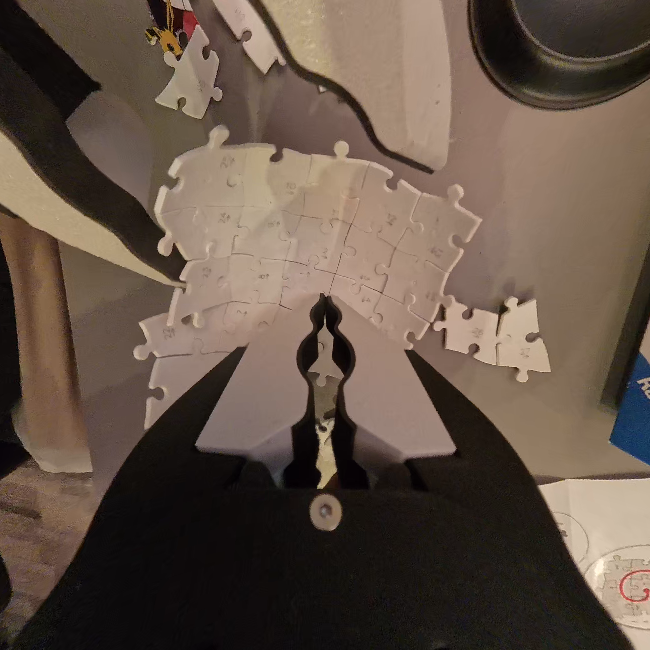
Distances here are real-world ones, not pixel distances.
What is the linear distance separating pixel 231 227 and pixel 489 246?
0.406ft

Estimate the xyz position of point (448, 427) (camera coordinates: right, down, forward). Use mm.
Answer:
(31, 26, 70)

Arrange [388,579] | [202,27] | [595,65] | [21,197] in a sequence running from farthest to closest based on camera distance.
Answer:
[202,27] → [595,65] → [21,197] → [388,579]

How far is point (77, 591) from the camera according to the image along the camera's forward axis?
0.142 feet

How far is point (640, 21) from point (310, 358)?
17.3cm

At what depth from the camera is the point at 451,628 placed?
0.038 m

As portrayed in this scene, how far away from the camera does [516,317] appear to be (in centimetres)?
13.7

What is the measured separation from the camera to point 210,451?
63 millimetres

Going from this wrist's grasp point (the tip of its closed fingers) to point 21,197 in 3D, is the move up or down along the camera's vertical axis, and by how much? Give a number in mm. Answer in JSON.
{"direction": "up", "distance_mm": 20}

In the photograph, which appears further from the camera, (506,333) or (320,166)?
(506,333)

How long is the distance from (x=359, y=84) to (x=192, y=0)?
0.524 feet

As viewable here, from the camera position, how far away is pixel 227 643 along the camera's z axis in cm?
3.6

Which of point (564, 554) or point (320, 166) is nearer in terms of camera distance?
point (564, 554)

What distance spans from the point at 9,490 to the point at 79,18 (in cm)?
202.8

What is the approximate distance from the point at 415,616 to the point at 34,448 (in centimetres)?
32.4

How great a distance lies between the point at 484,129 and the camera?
12.6 cm

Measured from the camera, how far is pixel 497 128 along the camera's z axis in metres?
0.125

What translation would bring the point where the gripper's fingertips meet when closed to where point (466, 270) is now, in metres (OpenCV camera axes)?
(0.072, -0.013, -0.012)

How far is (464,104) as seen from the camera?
0.125 m

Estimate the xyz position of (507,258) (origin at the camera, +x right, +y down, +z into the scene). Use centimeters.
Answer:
(9.1, -3.3, 13.6)

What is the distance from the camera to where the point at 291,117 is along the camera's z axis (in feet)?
0.454

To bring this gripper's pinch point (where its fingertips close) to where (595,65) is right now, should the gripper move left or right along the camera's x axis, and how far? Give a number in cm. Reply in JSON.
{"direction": "right", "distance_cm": 10.5}

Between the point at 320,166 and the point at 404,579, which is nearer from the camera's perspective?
the point at 404,579

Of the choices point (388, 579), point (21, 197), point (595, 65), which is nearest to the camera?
point (388, 579)

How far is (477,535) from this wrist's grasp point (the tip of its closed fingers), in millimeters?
120

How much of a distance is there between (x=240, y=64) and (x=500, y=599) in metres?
0.208

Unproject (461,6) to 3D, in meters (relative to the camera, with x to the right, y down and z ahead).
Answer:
(0.059, -0.137, 0.118)
